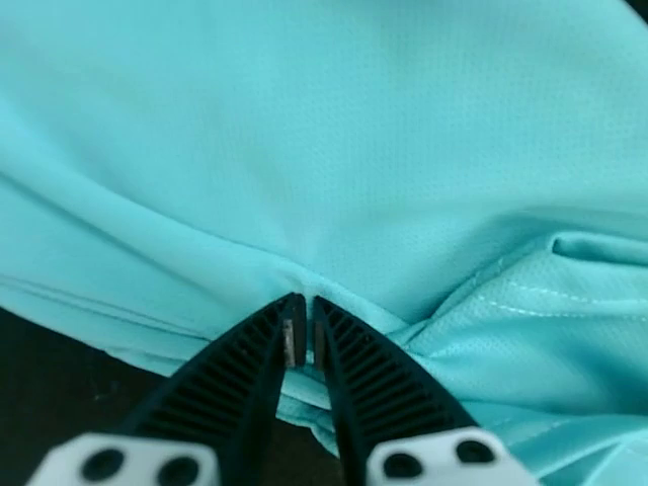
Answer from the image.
What's the depth to pixel [299, 84]?
A. 4.5 in
B. 2.1 in
C. 1.0 in
A.
What's the depth to the teal cloth at [334, 133]?
A. 3.2 in
B. 4.6 in
B.
What's the depth to pixel [159, 434]?
A. 5.6 in
B. 3.2 in
B.
What's the depth to pixel [600, 223]?
A. 2.4 in
B. 4.9 in
B.
What's the depth to pixel [586, 303]?
A. 5.0 in
B. 1.7 in
C. 2.9 in
A.
What's the depth to pixel [559, 169]?
A. 1.5 in
B. 4.5 in
C. 2.6 in
B.
